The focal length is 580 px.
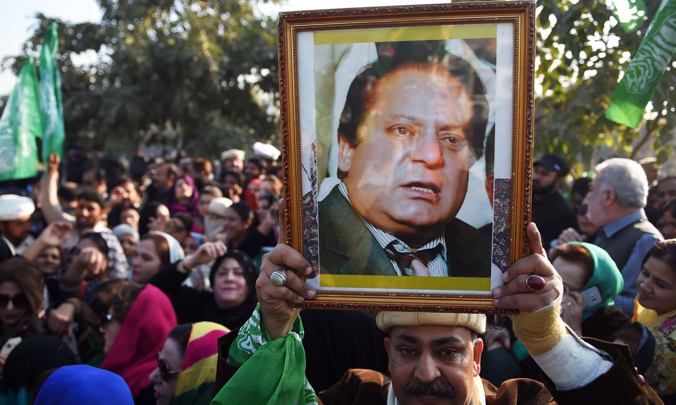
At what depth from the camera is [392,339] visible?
85.4 inches

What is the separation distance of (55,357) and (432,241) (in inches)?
95.2

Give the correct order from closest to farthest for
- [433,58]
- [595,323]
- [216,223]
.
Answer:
[433,58] < [595,323] < [216,223]

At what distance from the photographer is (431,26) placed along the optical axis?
1.69 meters

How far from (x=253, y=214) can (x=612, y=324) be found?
151 inches

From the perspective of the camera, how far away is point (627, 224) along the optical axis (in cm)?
403

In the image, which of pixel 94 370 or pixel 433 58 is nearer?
pixel 433 58

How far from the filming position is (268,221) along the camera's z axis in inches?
224

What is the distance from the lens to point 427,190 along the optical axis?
1758mm

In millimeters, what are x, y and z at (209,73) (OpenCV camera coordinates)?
(-3941, -3975, 17794)

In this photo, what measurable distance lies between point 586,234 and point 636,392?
3977mm

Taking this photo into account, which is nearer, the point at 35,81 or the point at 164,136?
the point at 35,81

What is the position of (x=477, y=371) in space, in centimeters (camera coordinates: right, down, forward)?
(55, 66, 225)

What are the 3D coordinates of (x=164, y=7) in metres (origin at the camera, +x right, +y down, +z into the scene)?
(-6.09, -6.85, 20.33)

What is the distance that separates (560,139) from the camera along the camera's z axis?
553 centimetres

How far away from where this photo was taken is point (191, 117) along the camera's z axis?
1848 cm

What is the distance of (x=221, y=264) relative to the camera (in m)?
4.29

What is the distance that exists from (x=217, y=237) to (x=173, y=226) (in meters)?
0.56

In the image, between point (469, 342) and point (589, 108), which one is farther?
point (589, 108)

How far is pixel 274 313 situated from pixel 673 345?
1805 millimetres

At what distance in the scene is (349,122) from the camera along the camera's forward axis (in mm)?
1796

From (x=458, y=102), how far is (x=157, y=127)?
19.7 meters

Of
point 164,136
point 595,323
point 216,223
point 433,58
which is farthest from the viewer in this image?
point 164,136
